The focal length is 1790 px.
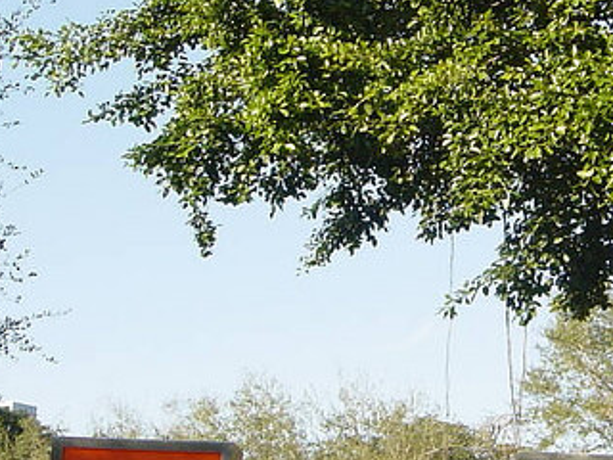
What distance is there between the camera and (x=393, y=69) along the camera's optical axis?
56.0ft

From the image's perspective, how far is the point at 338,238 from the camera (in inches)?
784

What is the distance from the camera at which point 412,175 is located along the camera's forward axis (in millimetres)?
18663

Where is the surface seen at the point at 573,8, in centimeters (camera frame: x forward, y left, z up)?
(1535, -230, 191)

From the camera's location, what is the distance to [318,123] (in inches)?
707

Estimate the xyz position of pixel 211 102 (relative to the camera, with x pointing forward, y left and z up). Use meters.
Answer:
(18.82, 0.98, 1.33)

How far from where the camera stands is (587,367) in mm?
33944

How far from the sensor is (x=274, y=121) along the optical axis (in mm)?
17918

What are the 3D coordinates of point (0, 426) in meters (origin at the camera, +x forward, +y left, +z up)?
(43.33, 7.23, -4.67)

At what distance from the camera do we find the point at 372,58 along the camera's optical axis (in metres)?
17.2

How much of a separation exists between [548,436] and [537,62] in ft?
64.3

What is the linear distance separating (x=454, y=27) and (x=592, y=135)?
2240 mm

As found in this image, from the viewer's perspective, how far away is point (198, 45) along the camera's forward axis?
19.3 metres

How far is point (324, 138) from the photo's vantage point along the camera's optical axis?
1832cm

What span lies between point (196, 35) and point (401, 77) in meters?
2.84
